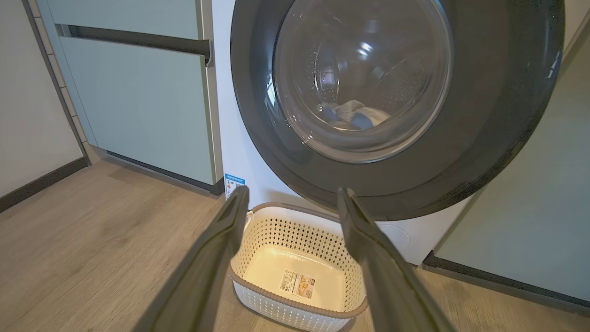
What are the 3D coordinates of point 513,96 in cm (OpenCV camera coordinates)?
(31.2, -9.9, 31.8)

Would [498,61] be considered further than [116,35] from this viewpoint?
No

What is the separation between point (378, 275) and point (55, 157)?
114.2cm

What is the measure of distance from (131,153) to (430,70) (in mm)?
907

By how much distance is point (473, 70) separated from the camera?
1.094ft

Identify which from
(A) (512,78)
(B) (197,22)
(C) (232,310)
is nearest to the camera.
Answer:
(A) (512,78)

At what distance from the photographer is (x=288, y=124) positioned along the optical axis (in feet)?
1.684

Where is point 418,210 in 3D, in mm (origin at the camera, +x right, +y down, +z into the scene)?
(245, 90, 463)

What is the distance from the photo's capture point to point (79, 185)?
2.673 ft

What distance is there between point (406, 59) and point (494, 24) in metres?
0.123

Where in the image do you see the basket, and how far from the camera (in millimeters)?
(283, 308), 429 millimeters

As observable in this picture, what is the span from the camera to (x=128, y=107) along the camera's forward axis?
2.205ft

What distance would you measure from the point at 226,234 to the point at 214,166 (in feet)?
2.110

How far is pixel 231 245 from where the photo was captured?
8.0cm

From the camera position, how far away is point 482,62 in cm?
32.3

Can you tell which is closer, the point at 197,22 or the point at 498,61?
the point at 498,61

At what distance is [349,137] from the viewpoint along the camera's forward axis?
497 millimetres

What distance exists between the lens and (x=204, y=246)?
7.1 centimetres
